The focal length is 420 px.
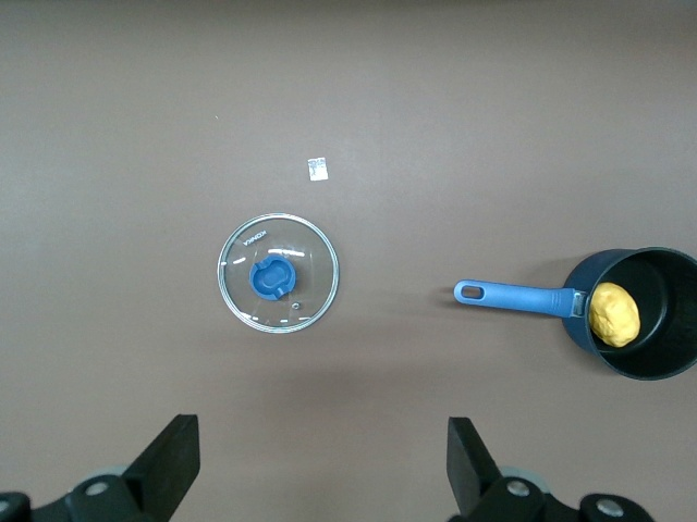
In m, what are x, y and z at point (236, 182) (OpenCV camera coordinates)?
(-0.162, -0.118, 0.593)

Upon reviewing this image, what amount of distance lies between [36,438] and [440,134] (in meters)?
0.745

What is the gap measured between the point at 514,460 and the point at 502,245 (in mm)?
323

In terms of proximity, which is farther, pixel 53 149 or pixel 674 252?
pixel 53 149

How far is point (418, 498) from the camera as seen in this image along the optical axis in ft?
2.075

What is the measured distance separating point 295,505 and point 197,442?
56.6 cm

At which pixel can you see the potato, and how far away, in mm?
(615, 313), 549 mm

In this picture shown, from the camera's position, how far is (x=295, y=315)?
61.0 centimetres

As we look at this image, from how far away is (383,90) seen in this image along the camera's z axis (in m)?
0.581

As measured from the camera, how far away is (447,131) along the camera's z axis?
585mm

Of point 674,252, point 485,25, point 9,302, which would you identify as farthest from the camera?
point 9,302

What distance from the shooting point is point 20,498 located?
0.099 meters

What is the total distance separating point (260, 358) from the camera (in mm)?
616

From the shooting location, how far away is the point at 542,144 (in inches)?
23.06

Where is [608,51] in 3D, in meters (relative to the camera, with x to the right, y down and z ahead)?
(0.352, -0.294, 0.574)

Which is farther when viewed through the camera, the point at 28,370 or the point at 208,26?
the point at 28,370

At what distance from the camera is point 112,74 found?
581 mm

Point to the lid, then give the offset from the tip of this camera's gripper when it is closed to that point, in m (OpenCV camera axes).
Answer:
(278, 273), offset (-0.087, -0.052, 0.396)

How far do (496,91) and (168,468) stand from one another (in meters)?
0.602

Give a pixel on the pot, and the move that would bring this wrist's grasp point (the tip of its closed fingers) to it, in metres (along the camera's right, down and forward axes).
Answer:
[664, 364], offset (0.422, 0.068, 0.386)
